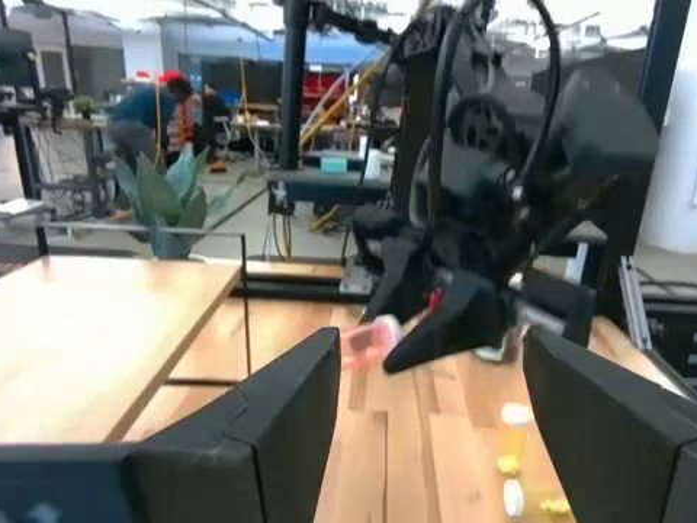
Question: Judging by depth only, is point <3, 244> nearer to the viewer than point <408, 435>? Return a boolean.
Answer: false

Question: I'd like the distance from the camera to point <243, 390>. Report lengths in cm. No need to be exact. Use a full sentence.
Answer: Relative to the camera, point <243, 390> sits at a depth of 8 cm.

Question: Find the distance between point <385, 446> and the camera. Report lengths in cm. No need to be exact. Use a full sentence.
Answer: The camera sees point <385, 446> at a depth of 44 cm.

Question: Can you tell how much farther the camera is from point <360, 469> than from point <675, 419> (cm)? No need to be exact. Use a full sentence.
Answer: Point <360, 469> sits deeper in the scene than point <675, 419>, by 35 cm.

